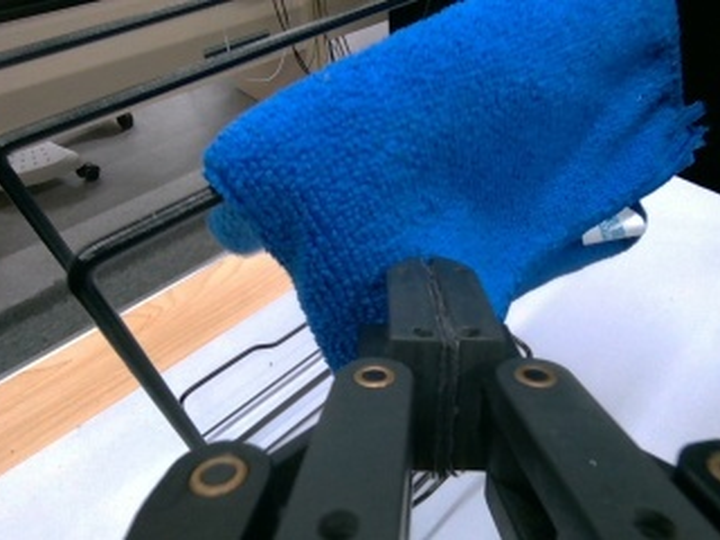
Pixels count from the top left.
closer to viewer the surface at [626, 73] vs the surface at [365, 118]: The surface at [365, 118]
camera range to the surface at [590, 59]: 13.8 cm
the surface at [365, 118]–the surface at [30, 383] distance: 39.5 cm
the surface at [30, 383]/the surface at [660, 91] closer to camera: The surface at [660, 91]
the surface at [160, 282] depth: 129.6 cm
